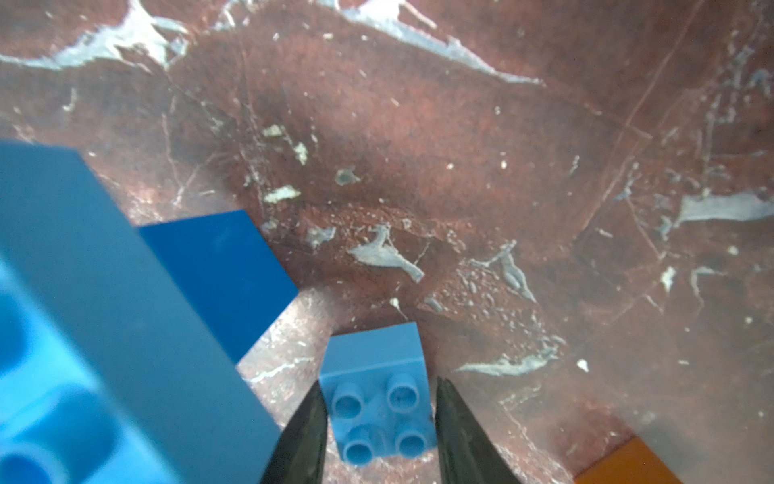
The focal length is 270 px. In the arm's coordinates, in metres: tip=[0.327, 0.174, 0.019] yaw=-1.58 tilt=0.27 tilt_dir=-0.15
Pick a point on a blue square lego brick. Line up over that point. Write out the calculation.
Blue square lego brick: pixel (375, 385)
Spot straight below the gripper: (382, 392)
Error right in the image ≈ -0.003 m
Error up in the image ≈ 0.014 m
Image right, in the arm's axes = (cos(yaw), sin(yaw)) = (cos(-1.58), sin(-1.58)) = (-0.009, -1.000)
Image up, in the arm's axes = (-sin(yaw), cos(yaw)) = (1.000, -0.009)
Move = error right × image right + error up × image up = -0.003 × (-0.009, -1.000) + 0.014 × (1.000, -0.009) = (0.014, 0.003) m
Goal = tip + move = (0.327, 0.174) + (0.014, 0.003) = (0.341, 0.177) m
Distance to move = √(0.014² + 0.003²) = 0.014 m
Already lined up (within 0.02 m)? 0.014 < 0.02, so yes
